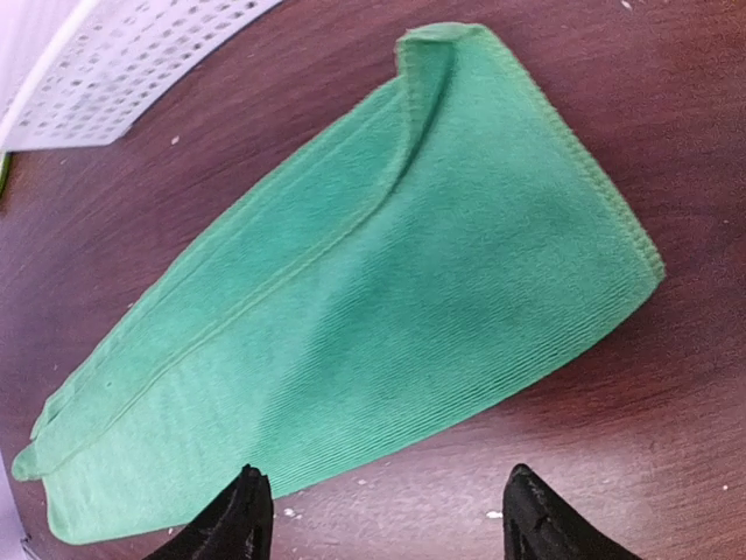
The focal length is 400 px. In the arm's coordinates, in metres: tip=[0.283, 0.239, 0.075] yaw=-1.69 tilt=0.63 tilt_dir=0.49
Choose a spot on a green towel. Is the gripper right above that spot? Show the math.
Green towel: at (441, 250)
Where the gripper would land: (440, 432)
Error right in the image ≈ 0.002 m
Error up in the image ≈ 0.069 m
Image right, in the arm's axes = (cos(yaw), sin(yaw)) = (cos(-1.69), sin(-1.69)) = (-0.119, -0.993)
Image up, in the arm's axes = (-sin(yaw), cos(yaw)) = (0.993, -0.119)
Move = error right × image right + error up × image up = 0.002 × (-0.119, -0.993) + 0.069 × (0.993, -0.119) = (0.068, -0.010) m
Goal = tip + move = (0.283, 0.239) + (0.068, -0.010) = (0.351, 0.229) m
Distance to move = √(0.068² + (-0.010)²) = 0.069 m
Lined up (within 0.02 m)? 0.069 ≥ 0.02, so no
